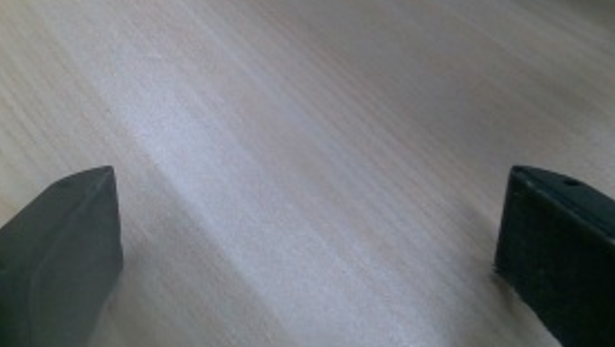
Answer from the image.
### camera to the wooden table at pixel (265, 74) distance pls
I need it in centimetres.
Depth: 12.5 centimetres.

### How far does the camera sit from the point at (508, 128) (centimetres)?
12.2 centimetres, roughly.

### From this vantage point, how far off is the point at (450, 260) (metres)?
Close to 0.105 metres.

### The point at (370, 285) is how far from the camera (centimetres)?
The camera is 10.2 centimetres from the point at (370, 285).

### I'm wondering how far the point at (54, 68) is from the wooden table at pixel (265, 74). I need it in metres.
My estimate is 0.056 metres.

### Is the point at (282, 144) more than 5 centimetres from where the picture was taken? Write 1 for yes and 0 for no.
1

